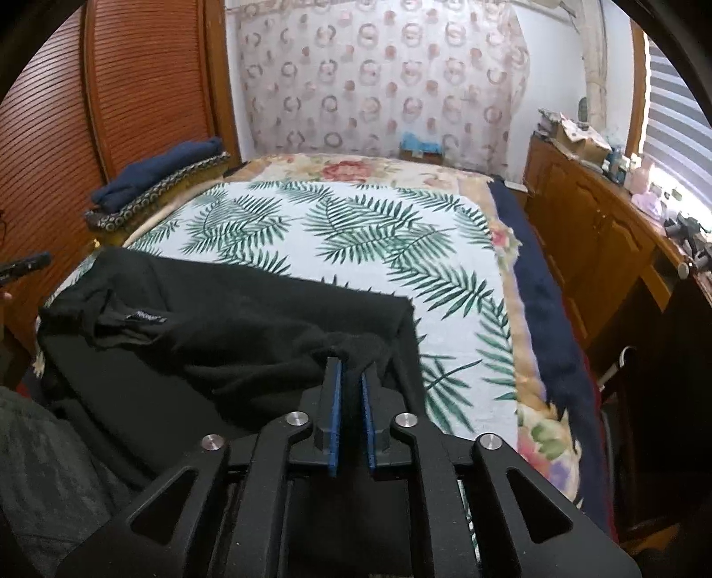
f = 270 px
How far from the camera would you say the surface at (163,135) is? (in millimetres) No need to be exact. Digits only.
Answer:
838
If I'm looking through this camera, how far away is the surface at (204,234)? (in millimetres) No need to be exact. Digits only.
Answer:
338
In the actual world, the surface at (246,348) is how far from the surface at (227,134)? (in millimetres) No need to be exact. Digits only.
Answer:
2315
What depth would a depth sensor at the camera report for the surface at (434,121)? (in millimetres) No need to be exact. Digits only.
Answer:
1626
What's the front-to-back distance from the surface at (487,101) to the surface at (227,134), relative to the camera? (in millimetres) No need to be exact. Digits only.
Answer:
411
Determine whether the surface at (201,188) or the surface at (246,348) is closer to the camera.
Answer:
surface at (246,348)
